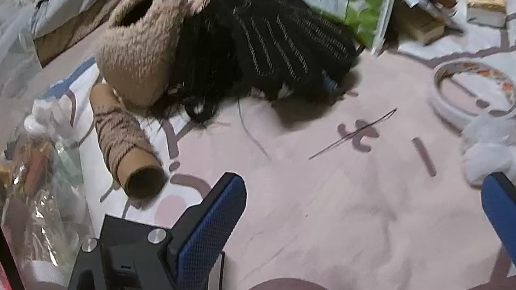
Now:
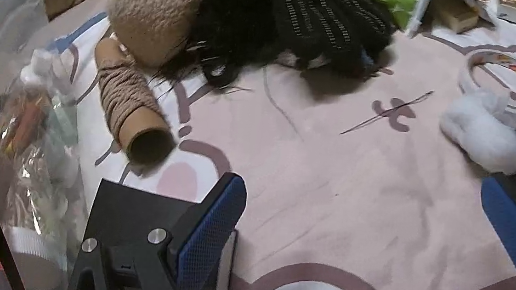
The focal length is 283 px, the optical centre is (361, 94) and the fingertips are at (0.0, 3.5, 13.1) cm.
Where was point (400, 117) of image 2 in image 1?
[364, 138]
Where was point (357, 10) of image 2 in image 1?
[318, 38]
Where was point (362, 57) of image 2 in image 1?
[326, 83]
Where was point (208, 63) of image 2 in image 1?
[188, 102]
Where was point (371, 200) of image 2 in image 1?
[337, 218]
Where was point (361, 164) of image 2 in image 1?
[328, 185]
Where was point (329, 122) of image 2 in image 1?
[298, 148]
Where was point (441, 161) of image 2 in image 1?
[404, 176]
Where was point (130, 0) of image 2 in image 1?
[114, 50]
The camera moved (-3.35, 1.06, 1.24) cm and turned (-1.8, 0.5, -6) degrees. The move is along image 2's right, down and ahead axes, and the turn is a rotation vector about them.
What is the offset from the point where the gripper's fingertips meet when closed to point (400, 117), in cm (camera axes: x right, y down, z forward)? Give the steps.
Same point in image 1: (364, 138)
Lens distortion: small
With the camera's turn undone = (364, 138) rotated by (1.8, -0.5, 6) degrees = (357, 129)
Shift in x = 357 − 400 = -43 px
Pixels from centre = 357 − 361 = -4 px
Depth = (focal length × move right − pixels from centre × move ahead) / shift = (283 × (-3.35) − (-4) × 1.24) / (-43) = (-948.05 − (-4.96)) / (-43) = -943.09 / (-43) = 21.9 cm
Right of the camera = (x − centre x) × depth / focal length = (400 − 361) × 21.9 / 283 = 3.0 cm
Down from the camera = (y − centre y) × depth / focal length = (117 − 94) × 21.9 / 283 = 1.8 cm
Offset = (right, down, depth) − fingertips = (3.0, 1.8, 21.9) − (0.0, 3.5, 13.1) = (3.0, -1.7, 8.8) cm
Would closing now pinch that exact spot? no
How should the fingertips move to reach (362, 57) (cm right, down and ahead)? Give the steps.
Same point in image 1: (326, 83)
Lens distortion: small
With the camera's turn undone = (326, 83) rotated by (1.8, -0.5, 6) degrees = (325, 70)
Shift in x = 325 − 362 = -37 px
Pixels from centre = 325 − 361 = -36 px
Depth = (focal length × move right − pixels from centre × move ahead) / shift = (283 × (-3.35) − (-36) × 1.24) / (-37) = (-948.05 − (-44.64)) / (-37) = -903.41 / (-37) = 24.4 cm
Right of the camera = (x − centre x) × depth / focal length = (362 − 361) × 24.4 / 283 = 0.1 cm
Down from the camera = (y − centre y) × depth / focal length = (57 − 94) × 24.4 / 283 = -3.2 cm
Offset = (right, down, depth) − fingertips = (0.1, -3.2, 24.4) − (0.0, 3.5, 13.1) = (0.1, -6.7, 11.3) cm
Would closing now pinch that exact spot? no
